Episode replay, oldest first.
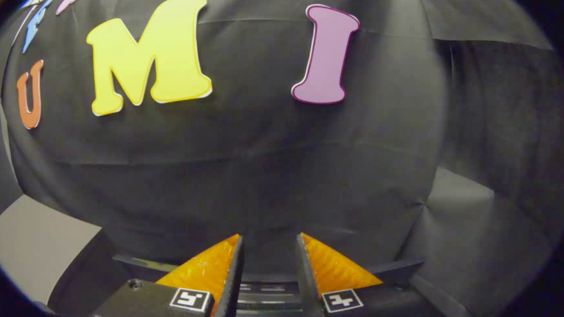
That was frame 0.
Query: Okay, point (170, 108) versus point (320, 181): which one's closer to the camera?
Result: point (170, 108)
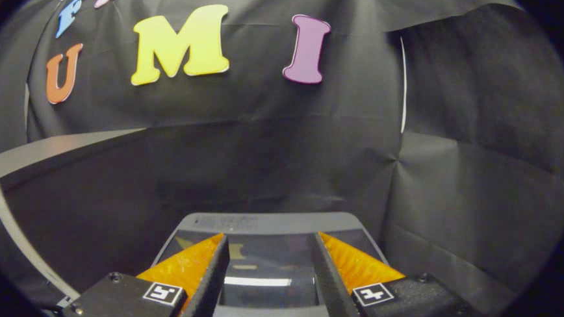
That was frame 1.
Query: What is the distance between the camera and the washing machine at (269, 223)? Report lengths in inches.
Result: 14.3 inches
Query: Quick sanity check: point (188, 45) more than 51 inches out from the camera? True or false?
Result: false
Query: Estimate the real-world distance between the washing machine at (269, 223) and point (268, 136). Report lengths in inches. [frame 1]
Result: 17.6 inches
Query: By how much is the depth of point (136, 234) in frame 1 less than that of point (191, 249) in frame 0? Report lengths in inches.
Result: 15.6 inches
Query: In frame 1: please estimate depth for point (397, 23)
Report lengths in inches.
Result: 19.2 inches
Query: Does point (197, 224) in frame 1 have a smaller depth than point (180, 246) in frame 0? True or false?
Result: true
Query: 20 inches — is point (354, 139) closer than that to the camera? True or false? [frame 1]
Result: false
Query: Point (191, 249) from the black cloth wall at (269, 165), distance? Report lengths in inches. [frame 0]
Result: 20.2 inches
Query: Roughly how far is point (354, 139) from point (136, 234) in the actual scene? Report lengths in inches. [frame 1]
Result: 29.3 inches
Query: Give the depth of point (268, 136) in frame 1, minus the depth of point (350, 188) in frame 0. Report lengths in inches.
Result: 4.8 inches
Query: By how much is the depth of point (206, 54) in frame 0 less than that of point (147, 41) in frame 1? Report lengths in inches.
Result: 4.6 inches
